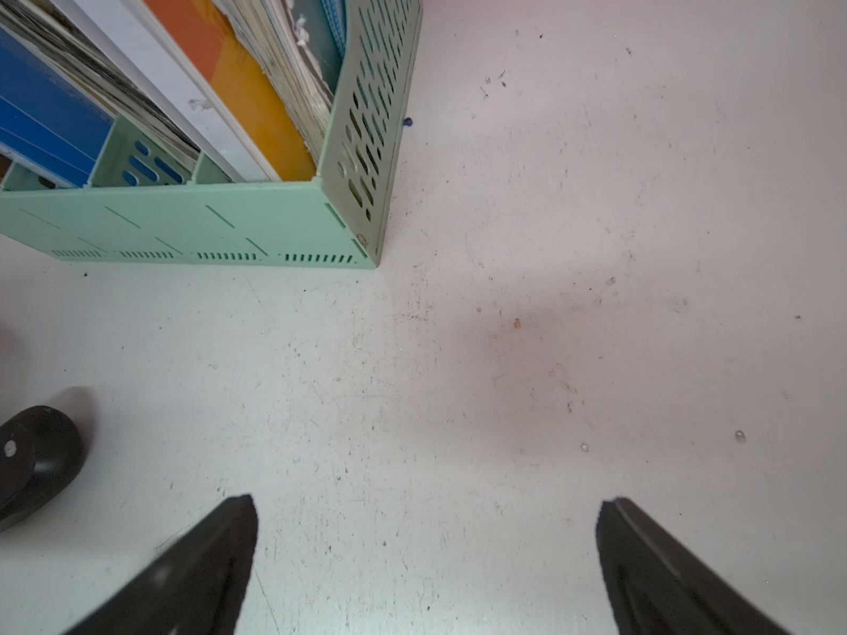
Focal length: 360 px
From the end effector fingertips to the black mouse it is 31.4 cm.
